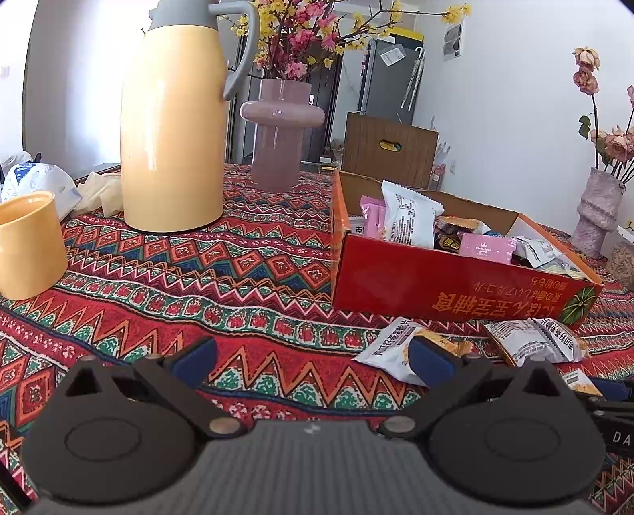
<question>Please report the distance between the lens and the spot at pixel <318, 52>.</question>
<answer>42.0 cm.</answer>
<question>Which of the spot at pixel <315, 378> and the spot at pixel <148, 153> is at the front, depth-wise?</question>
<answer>The spot at pixel <315, 378>.</answer>
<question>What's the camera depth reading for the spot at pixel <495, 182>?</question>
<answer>133.0 cm.</answer>
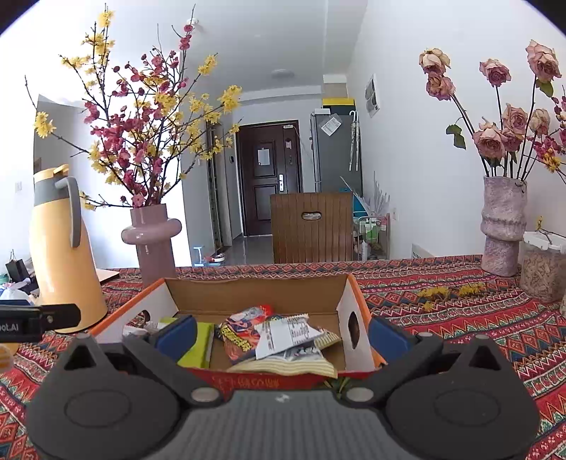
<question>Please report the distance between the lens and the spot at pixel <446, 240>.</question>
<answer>105.4 cm.</answer>
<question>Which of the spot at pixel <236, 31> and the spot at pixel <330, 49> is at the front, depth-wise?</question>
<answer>The spot at pixel <236, 31>.</answer>
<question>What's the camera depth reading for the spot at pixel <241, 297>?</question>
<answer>43.3 cm.</answer>
